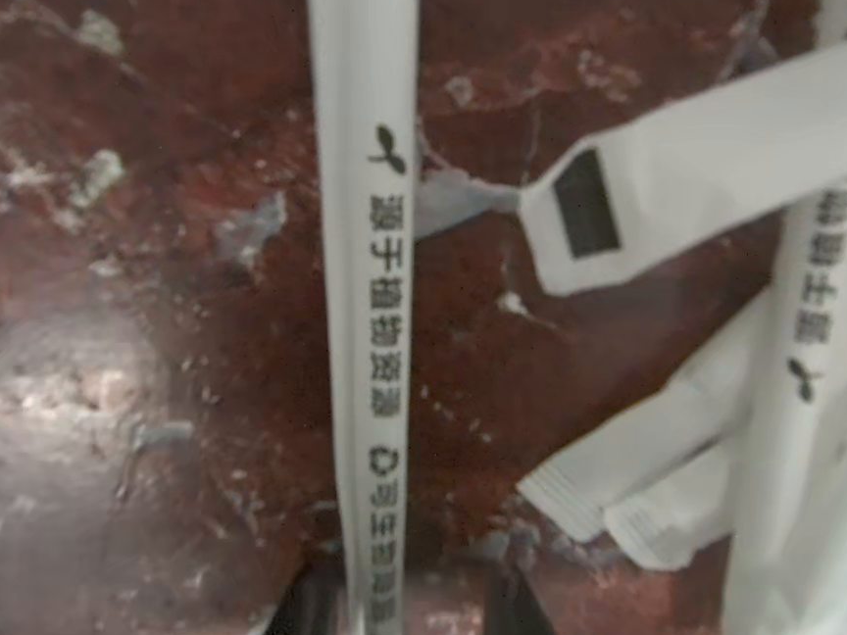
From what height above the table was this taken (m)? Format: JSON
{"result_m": 0.077}

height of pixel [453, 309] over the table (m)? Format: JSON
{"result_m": 0.000}

